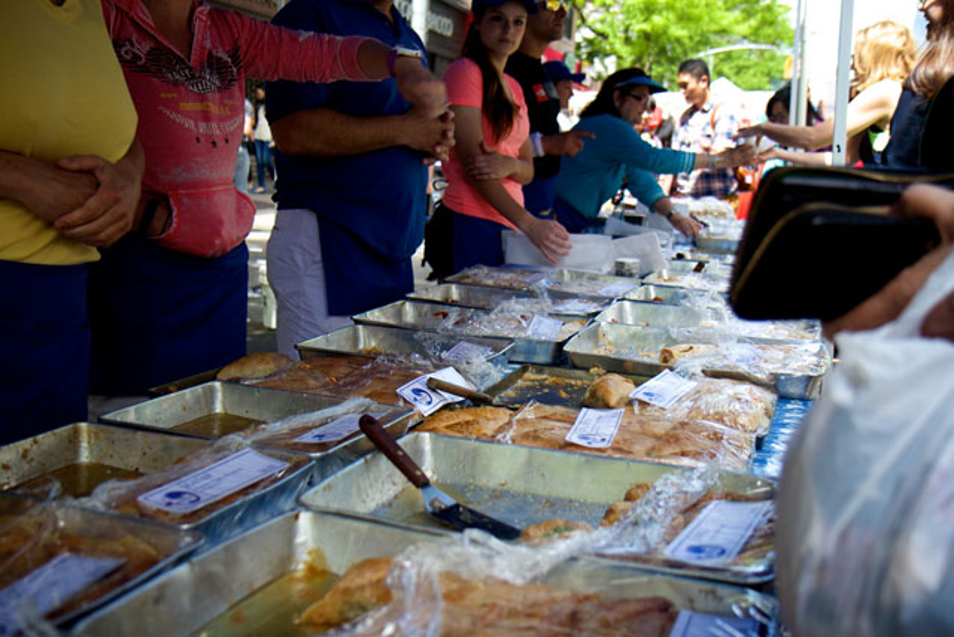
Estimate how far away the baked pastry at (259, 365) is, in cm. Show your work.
Edges: (218, 371), (292, 362)
True size ≈ 18.2 cm
Apparent size = √((292 − 218)² + (371 − 362)²) = 75 px
Focal length ≈ 780 px
Distance from the camera = focal length × true size / apparent size = 780 × 18.2 / 75 = 189.3 cm
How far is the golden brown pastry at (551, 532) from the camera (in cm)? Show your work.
Edges: (518, 541), (586, 523)
True size ≈ 10.0 cm
Apparent size = √((586 − 518)² + (541 − 523)²) = 70 px
Distance from the camera = focal length × true size / apparent size = 780 × 10.0 / 70 = 111.4 cm
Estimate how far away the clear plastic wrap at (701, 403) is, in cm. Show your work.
Edges: (642, 404), (767, 431)
True size ≈ 28.2 cm
Apparent size = √((767 − 642)² + (431 − 404)²) = 128 px
Distance from the camera = focal length × true size / apparent size = 780 × 28.2 / 128 = 171.8 cm
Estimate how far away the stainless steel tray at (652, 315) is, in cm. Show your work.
Edges: (602, 311), (709, 319)
True size ≈ 37.2 cm
Apparent size = √((709 − 602)² + (319 − 311)²) = 107 px
Distance from the camera = focal length × true size / apparent size = 780 × 37.2 / 107 = 271.2 cm
